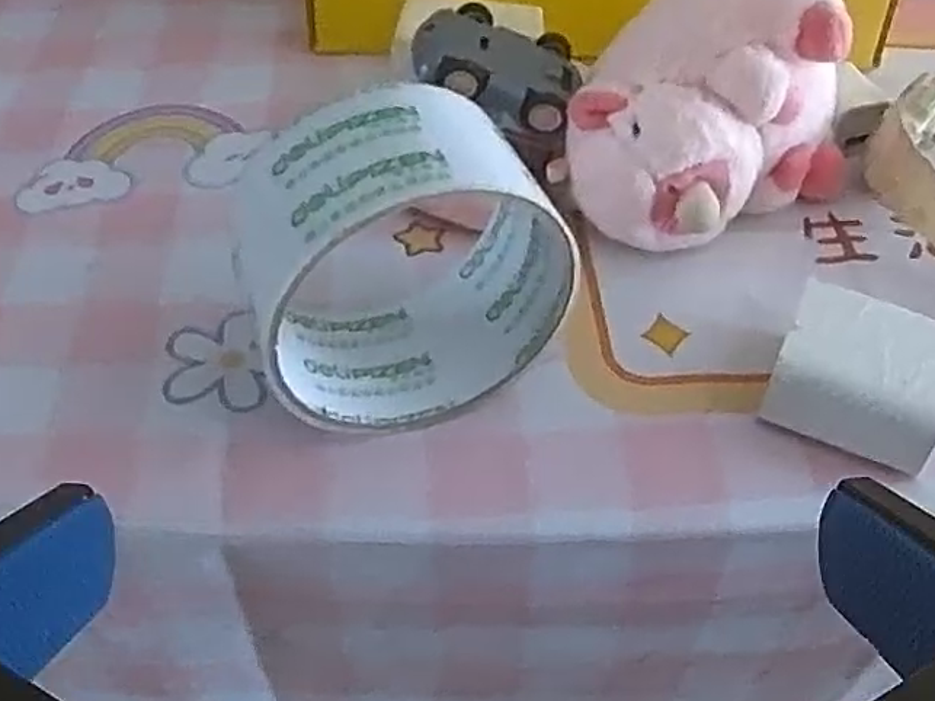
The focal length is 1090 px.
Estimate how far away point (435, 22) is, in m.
0.361
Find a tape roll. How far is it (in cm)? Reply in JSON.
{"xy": [403, 259], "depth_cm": 34.3}
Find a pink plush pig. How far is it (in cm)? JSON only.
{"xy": [708, 106], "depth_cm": 32.2}
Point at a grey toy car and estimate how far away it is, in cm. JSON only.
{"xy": [490, 70], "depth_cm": 34.8}
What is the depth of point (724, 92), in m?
0.325
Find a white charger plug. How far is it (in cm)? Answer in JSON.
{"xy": [868, 375], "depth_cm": 27.8}
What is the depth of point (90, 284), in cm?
32.6
